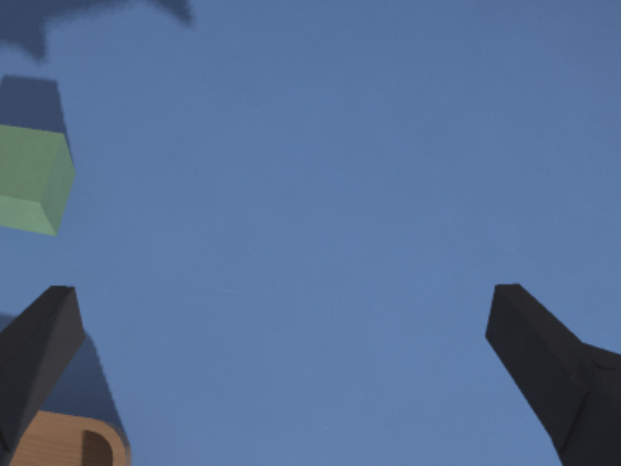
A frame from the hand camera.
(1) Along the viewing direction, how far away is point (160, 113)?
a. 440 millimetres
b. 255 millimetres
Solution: b
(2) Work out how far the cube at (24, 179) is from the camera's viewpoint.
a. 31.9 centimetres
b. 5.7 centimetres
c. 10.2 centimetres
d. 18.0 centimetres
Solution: d
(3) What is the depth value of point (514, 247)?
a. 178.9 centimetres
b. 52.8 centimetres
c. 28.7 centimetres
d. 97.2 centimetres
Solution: c
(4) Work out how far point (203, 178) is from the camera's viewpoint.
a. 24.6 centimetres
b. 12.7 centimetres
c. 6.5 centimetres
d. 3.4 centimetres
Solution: a
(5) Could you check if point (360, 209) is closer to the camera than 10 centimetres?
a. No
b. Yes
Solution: a
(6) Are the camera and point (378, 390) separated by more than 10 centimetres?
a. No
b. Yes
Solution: b
